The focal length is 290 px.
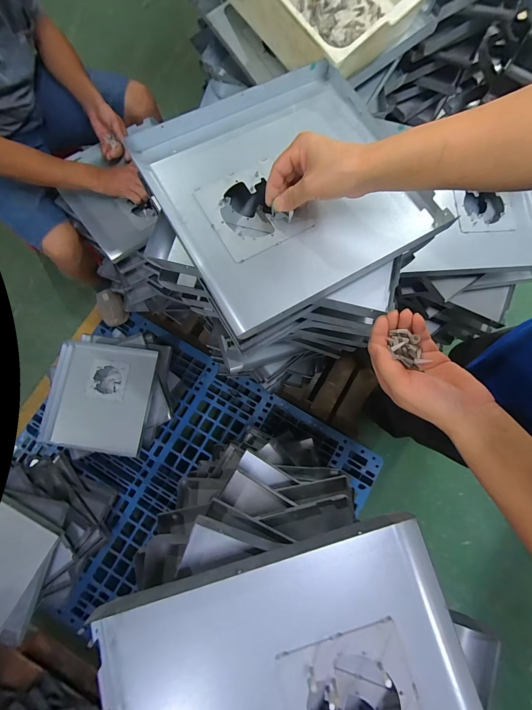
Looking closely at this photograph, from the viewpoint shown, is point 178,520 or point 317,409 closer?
point 178,520

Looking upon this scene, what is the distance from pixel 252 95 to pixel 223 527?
0.598 m

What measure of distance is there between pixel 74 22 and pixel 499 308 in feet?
6.920

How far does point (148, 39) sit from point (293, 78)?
1585 mm

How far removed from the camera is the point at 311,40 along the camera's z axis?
1.428ft

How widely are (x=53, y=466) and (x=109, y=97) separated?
3.498ft

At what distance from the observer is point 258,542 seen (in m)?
0.323

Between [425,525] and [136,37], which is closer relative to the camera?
[425,525]

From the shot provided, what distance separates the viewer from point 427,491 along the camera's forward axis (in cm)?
110.0

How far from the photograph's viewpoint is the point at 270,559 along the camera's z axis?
0.295 meters

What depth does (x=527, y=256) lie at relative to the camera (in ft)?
1.953

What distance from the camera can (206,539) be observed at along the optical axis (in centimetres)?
34.8

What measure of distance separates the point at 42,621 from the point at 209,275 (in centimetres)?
134.5

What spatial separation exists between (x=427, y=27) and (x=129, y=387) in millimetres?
1099

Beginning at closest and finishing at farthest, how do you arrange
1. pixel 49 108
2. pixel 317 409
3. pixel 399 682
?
pixel 399 682 → pixel 49 108 → pixel 317 409

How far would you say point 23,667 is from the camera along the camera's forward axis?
892mm

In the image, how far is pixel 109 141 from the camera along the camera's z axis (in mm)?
707

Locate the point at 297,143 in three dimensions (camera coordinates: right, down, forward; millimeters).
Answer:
(37, -246, 333)

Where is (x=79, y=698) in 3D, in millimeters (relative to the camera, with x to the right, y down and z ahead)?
(-541, 995, 828)

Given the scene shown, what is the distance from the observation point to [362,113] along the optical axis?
438 millimetres

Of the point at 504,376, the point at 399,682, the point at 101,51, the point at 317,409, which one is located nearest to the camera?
the point at 399,682

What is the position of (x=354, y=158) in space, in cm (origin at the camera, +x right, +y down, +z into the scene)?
(9.6, -21.2, 30.8)

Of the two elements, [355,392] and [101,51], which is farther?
[101,51]
